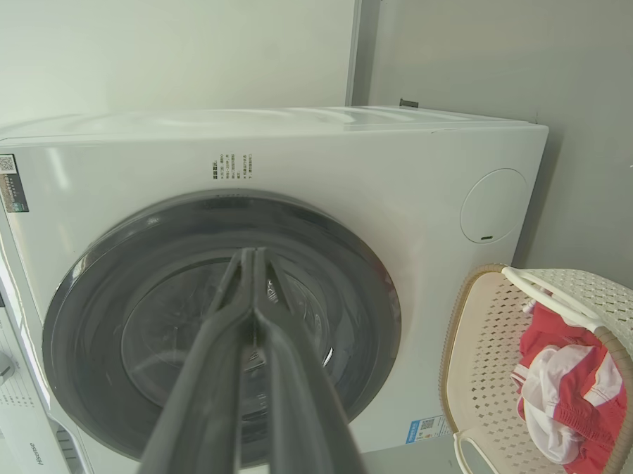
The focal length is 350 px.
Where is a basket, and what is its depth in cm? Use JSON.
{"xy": [603, 304], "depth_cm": 32.5}
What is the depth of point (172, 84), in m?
0.978
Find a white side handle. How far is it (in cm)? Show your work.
Location: (559, 301)
Edge pixels: (504, 267), (598, 326)
Span in pixels = sqrt((598 - 504)^2 + (326 - 267)^2) = 111 px
Real span ≈ 10.3 cm
Distance = focal length * real span / span in pixels = 350 * 10.3 / 111 = 32.5 cm
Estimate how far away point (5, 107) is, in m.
0.948
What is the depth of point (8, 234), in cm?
41.7
